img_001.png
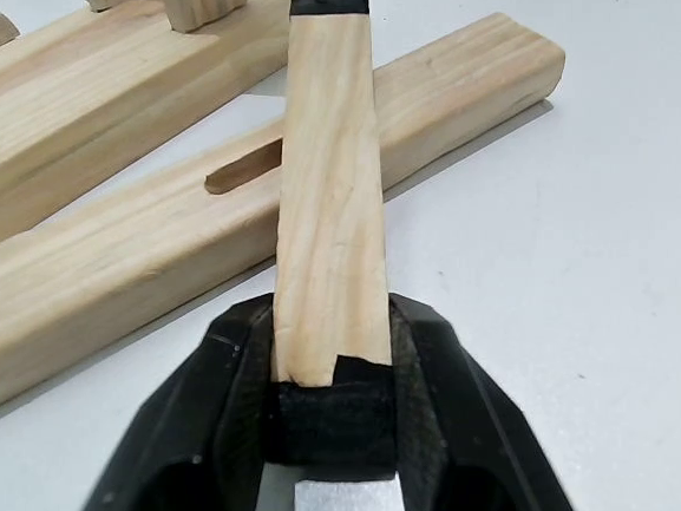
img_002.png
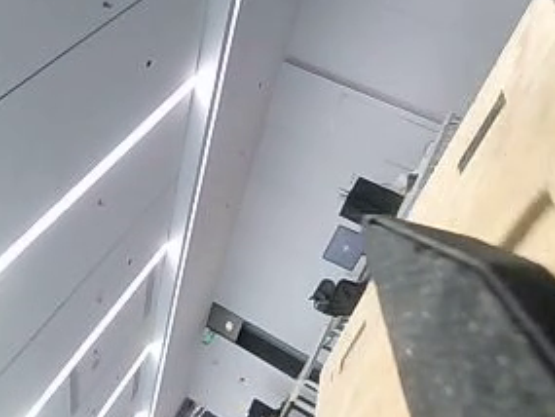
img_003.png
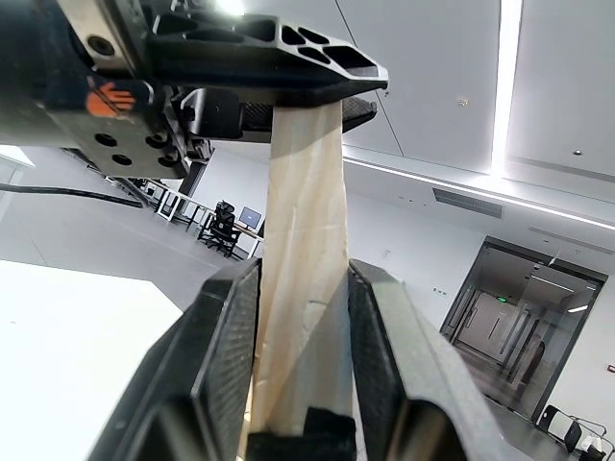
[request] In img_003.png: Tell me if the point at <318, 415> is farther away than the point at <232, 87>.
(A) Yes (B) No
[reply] B
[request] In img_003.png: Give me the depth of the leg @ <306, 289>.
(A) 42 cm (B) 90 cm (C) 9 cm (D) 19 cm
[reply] C
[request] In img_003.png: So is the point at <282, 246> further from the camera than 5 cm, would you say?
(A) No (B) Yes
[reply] B
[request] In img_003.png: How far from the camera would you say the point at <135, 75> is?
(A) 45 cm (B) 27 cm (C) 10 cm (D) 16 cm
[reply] C
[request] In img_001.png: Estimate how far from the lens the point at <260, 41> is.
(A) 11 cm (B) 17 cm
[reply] B
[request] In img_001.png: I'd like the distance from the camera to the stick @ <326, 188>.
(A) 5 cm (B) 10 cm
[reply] B
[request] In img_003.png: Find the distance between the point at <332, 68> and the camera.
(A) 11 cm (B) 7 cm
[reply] A
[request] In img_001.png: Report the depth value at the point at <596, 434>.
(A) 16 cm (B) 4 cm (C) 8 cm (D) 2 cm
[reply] C
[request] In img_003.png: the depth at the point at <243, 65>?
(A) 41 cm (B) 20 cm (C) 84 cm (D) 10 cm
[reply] D
